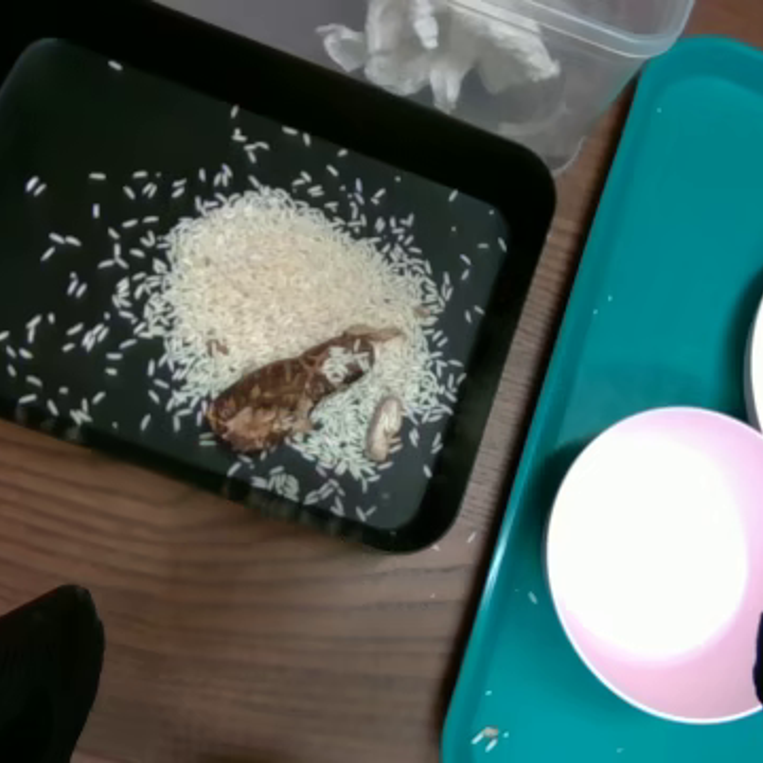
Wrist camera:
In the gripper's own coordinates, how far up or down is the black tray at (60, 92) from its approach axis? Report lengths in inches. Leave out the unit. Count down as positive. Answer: -2.1
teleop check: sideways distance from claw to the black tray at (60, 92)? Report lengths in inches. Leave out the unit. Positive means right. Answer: -6.8
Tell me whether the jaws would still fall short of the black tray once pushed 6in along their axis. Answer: yes
